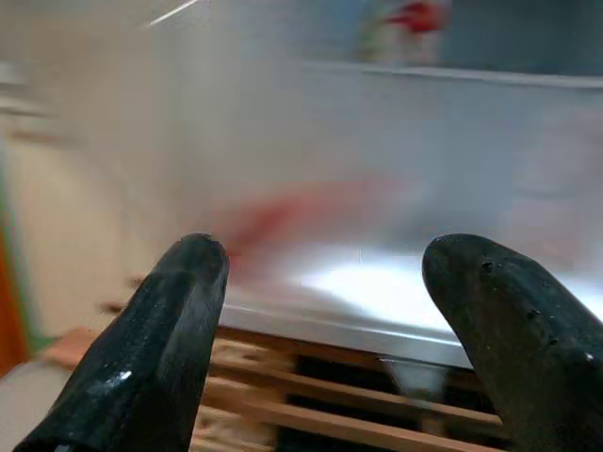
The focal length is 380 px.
Camera-to-spot at (223, 293) range, in meters?

0.100 meters

Which has more distance from the camera: the spot at (449, 292) or the spot at (173, 343)?

the spot at (449, 292)

I want to know how far the spot at (189, 242) is from the camera. Measure in meters.

0.089 meters

What's the camera's distance to the spot at (471, 335), in meters?

0.082 meters

From this vantage point, how far off is the spot at (209, 271), in meters?

0.083 meters

Give me the range from the camera to the spot at (474, 250). Measure in meters.

0.081 meters

